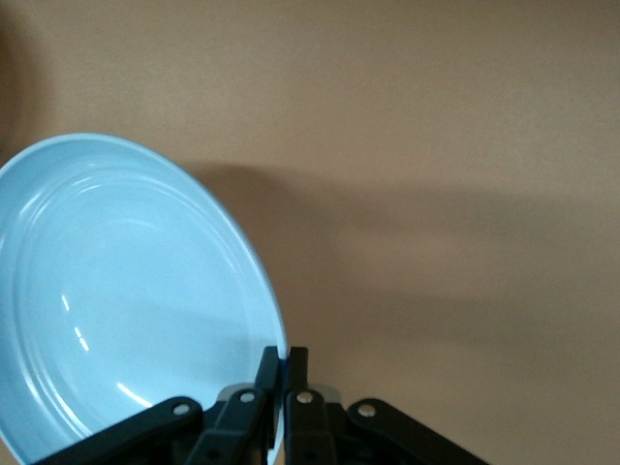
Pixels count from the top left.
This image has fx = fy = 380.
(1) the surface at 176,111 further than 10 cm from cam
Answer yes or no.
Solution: Yes.
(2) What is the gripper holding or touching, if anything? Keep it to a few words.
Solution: The rim of a light blue plate.
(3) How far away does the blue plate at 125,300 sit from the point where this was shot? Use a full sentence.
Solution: Judging by eye, the blue plate at 125,300 is 18.1 cm from the camera.
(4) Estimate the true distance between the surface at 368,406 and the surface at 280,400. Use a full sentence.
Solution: A straight line from the surface at 368,406 to the surface at 280,400 would be 4.8 cm long.
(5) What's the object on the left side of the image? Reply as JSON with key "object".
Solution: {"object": "plate"}
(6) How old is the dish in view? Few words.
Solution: Can't tell from the photo.
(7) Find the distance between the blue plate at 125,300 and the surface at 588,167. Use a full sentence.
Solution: The direct distance between the blue plate at 125,300 and the surface at 588,167 works out to 30.5 cm.
